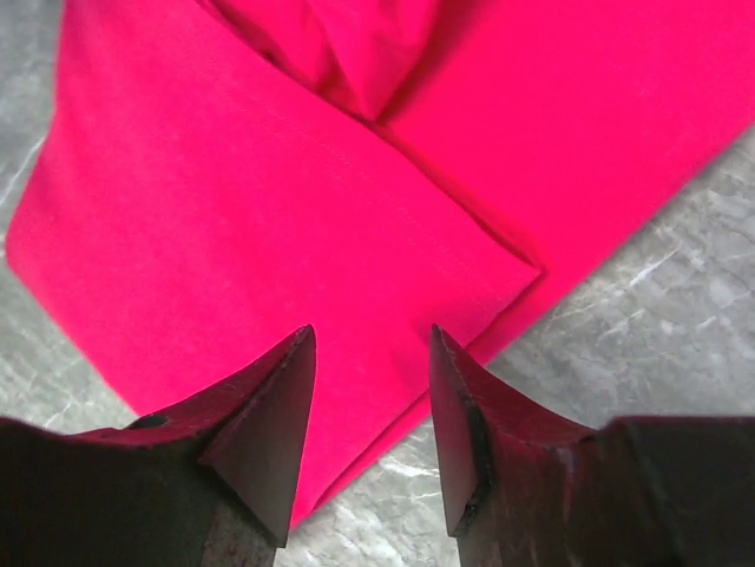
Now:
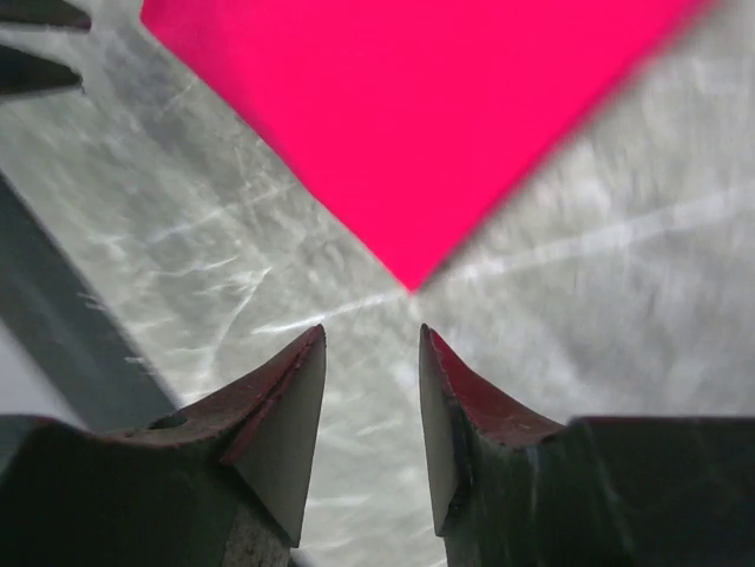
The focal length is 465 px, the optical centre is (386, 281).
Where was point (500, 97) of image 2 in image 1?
hidden
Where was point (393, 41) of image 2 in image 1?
hidden
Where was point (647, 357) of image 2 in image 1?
out of view
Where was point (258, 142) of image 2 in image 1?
hidden
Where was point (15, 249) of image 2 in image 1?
out of view
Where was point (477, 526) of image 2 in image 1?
on the gripper
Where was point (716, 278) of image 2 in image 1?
out of view
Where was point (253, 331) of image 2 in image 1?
out of view
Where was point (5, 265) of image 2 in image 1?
out of view
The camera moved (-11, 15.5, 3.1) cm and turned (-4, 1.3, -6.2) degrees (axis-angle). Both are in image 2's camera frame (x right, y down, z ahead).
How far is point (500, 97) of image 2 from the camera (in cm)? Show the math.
Same point in image 1: hidden, so can't triangulate
Estimated depth ≈ 20.0 cm
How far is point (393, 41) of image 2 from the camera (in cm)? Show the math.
Same point in image 1: hidden, so can't triangulate
Estimated depth ≈ 21.2 cm
